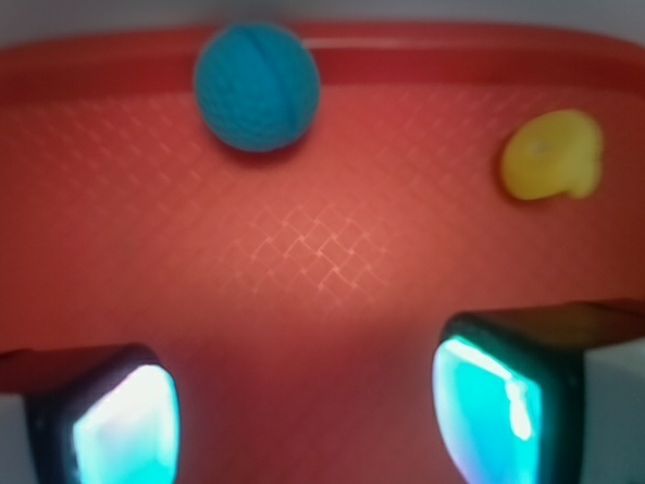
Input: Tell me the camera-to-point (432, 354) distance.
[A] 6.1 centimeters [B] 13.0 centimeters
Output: B
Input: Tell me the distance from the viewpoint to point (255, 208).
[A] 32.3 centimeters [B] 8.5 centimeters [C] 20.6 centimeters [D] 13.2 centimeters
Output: D
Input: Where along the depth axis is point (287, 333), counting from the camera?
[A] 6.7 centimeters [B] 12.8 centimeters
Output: B
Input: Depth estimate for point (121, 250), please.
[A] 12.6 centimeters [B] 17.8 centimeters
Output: A
